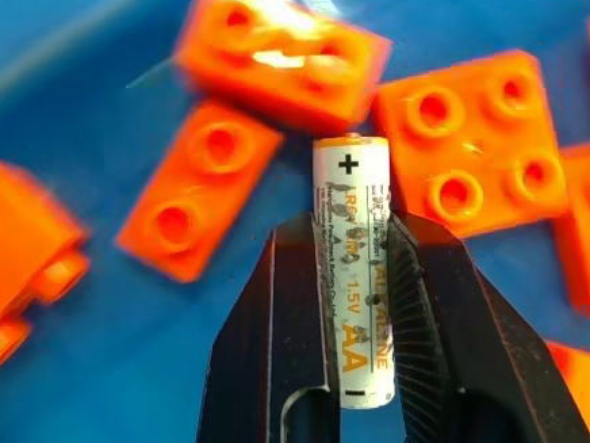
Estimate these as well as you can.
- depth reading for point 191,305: 11 cm
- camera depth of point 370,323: 10 cm
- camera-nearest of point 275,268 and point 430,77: point 275,268
